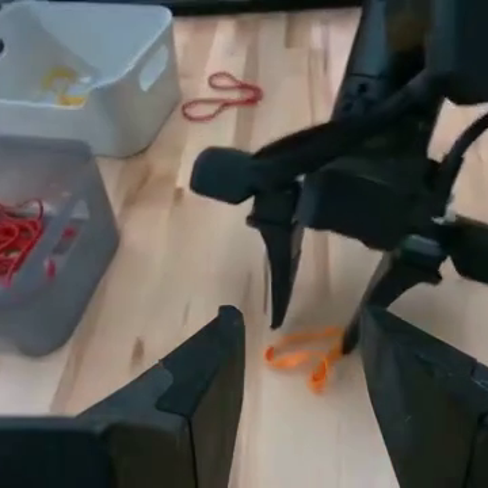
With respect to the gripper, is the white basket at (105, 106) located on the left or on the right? left
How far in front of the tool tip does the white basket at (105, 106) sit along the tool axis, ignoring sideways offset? 28.8 cm
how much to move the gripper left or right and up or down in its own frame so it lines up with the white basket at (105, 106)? 14.4 cm left, 4.2 cm up
